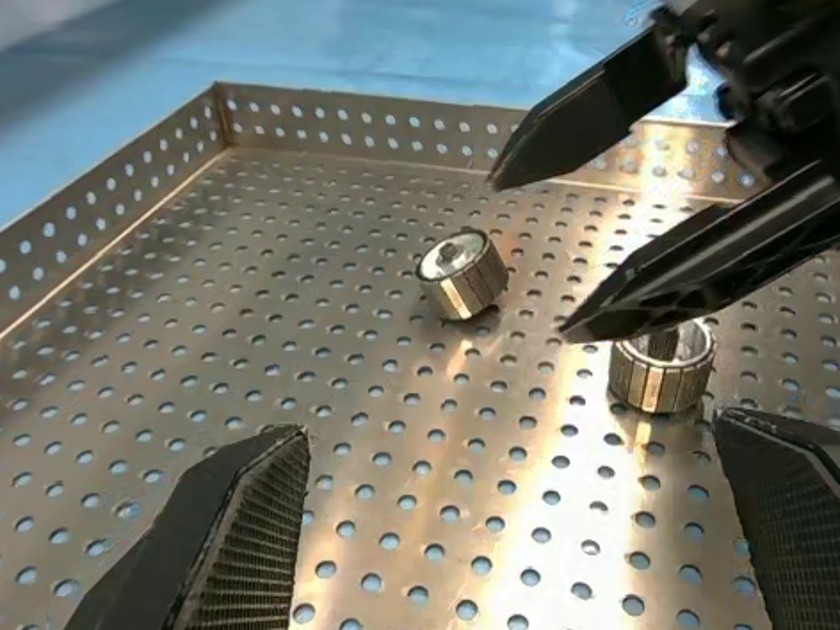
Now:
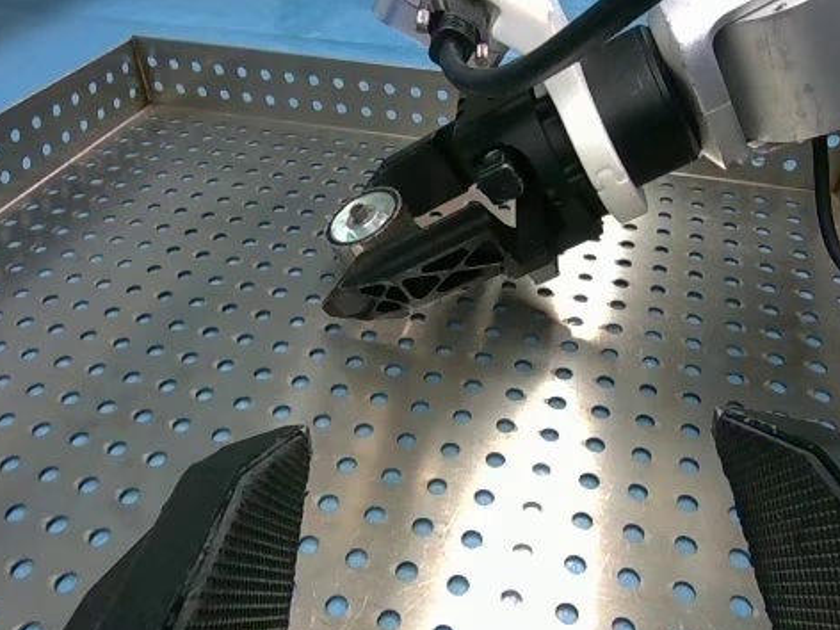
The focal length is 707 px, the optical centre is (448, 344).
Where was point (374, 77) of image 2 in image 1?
[450, 115]
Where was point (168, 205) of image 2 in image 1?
[254, 247]
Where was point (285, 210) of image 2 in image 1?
[368, 250]
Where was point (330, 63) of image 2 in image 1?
[406, 102]
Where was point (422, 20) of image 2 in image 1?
moved
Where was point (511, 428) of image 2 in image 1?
[608, 473]
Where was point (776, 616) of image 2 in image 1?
on the gripper
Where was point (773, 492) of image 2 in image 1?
on the gripper
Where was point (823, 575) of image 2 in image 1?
on the gripper
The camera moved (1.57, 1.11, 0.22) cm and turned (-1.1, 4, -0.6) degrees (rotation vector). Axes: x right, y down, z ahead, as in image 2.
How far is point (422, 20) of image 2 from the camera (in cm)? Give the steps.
Same point in image 1: it moved, so can't triangulate
Depth: about 21.2 cm
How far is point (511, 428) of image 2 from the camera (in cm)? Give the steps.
Same point in image 1: (608, 473)
Lens distortion: small
Without the rotation = (608, 473) rotated by (1.1, -4, 0.6) degrees = (555, 459)
Shift in x = 555 - 511 = 44 px
Pixels from centre = 555 - 448 = 107 px
Depth = (focal length * move right - pixels from centre * move ahead) / shift = (707 * 1.57 - 107 * 0.22) / 44 = (1109.99 - 23.54) / 44 = 1086.45 / 44 = 24.7 cm
